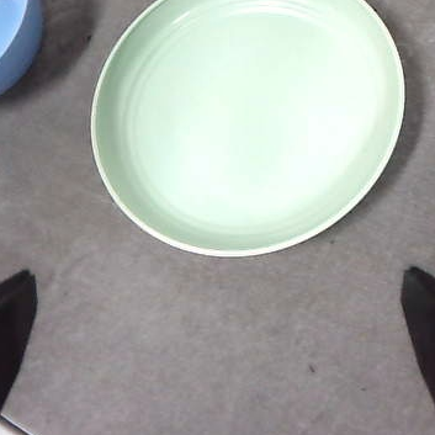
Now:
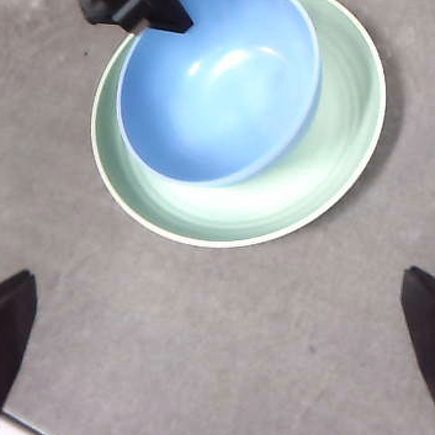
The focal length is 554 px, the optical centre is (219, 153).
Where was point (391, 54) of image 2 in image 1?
[412, 54]
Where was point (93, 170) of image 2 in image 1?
[91, 165]
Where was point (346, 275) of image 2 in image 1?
[352, 292]
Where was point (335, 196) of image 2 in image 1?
[344, 209]
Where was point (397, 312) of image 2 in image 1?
[403, 335]
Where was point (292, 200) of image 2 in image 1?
[298, 208]
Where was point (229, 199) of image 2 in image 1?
[232, 203]
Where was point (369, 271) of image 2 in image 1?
[376, 289]
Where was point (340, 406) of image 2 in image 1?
[338, 430]
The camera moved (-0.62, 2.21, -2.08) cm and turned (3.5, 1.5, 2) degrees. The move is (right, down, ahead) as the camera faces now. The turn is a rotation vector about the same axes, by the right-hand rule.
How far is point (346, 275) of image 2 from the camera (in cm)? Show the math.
Same point in image 1: (352, 292)
Lens distortion: small
With the camera's turn undone = (352, 292) rotated by (-3.5, -1.5, -2) degrees = (344, 323)
Shift in y = 323 − 275 = 48 px
Pixels from centre = 323 − 153 = 170 px
Depth = (focal length × move down − pixels from centre × move ahead) ÷ shift = (554 × 2.21 − 170 × (-2.08)) ÷ 48 = (1224.34 − (-353.6)) ÷ 48 = 1577.94 ÷ 48 = 32.9 cm
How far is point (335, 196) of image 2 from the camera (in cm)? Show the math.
Same point in image 1: (344, 209)
Lens distortion: small
With the camera's turn undone = (344, 209) rotated by (-3.5, -1.5, -2) degrees = (332, 239)
Shift in y = 239 − 196 = 43 px
Pixels from centre = 239 − 153 = 86 px
Depth = (focal length × move down − pixels from centre × move ahead) ÷ shift = (554 × 2.21 − 86 × (-2.08)) ÷ 43 = (1224.34 − (-178.88)) ÷ 43 = 1403.22 ÷ 43 = 32.6 cm
